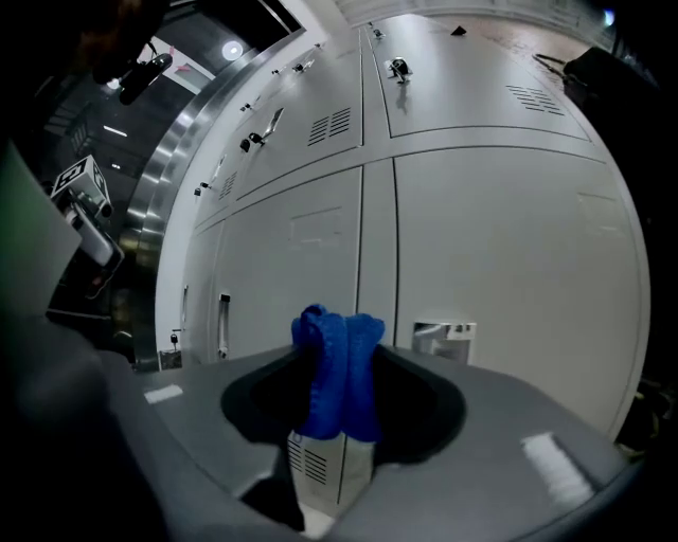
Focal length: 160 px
How far is the blue cloth near (339, 369) located from pixel (339, 140)? (in mm) Roughly is fine.
232 mm.
Could you figure out which of the blue cloth near (339, 369) and pixel (403, 293) is farther away?
Pixel (403, 293).
distance from camera to pixel (278, 205)? (in mm) Roughly is fine.
194 mm.
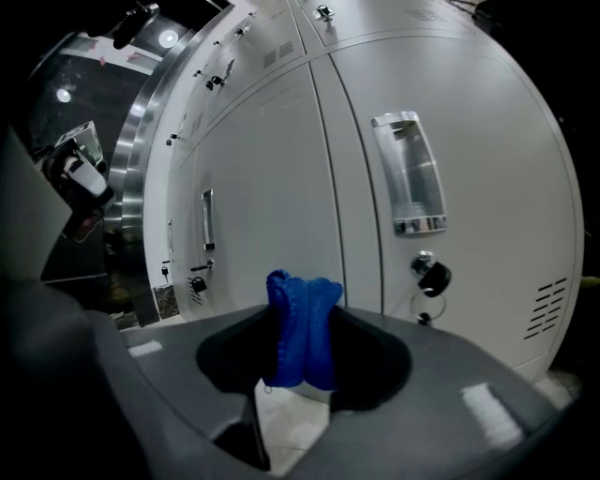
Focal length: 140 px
How far is pixel (307, 310) located from the bunched blue cloth near (297, 342)? (in mm) Roughly is fine.
22 mm.
Could you figure out which of the locker doors near (273, 170) and pixel (336, 250) is farther away?
The locker doors near (273, 170).
distance from camera to the bunched blue cloth near (297, 342)? (in mm) Roughly is fine.
78 mm.
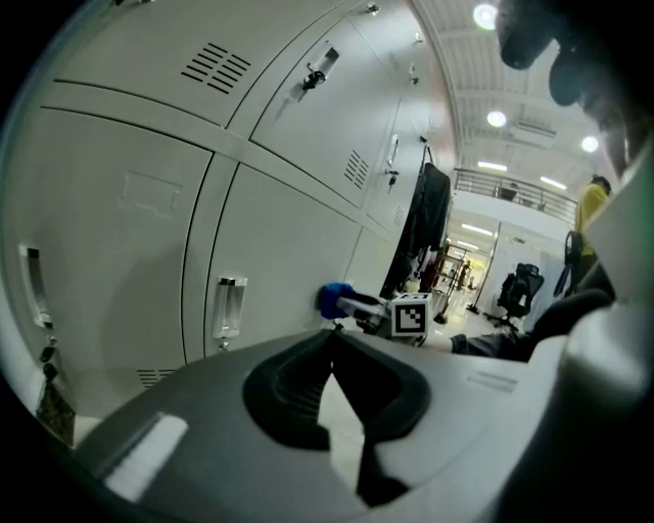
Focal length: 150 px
How far is the door near (286, 244) located from pixel (318, 230)? (in mm) Roughly is fine.
66 mm.
Could you figure out which of the cloth near (331, 299) and the dark garment near (424, 220) is farther away?
The dark garment.
distance from camera to the door near (286, 244)? (in mm) Roughly is fine.
238 mm.
